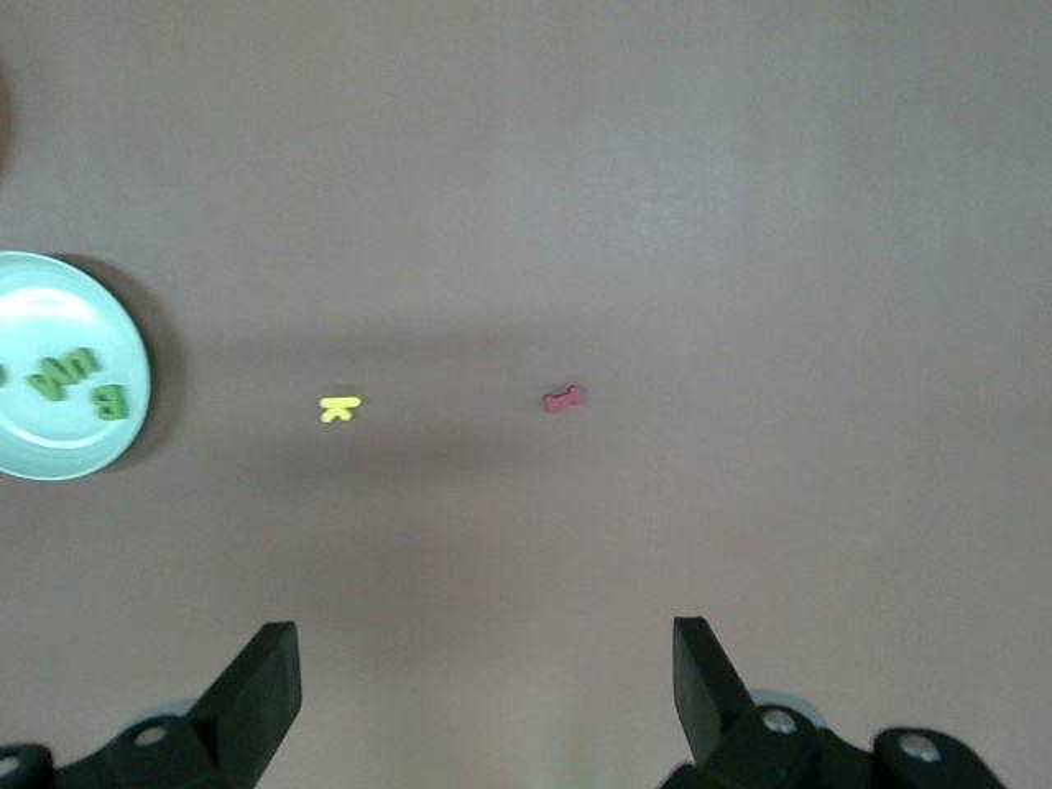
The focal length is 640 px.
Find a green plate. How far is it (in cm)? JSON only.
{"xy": [74, 362], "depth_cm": 55.2}
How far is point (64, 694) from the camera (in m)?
0.635
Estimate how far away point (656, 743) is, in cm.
63.8
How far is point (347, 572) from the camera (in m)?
0.601
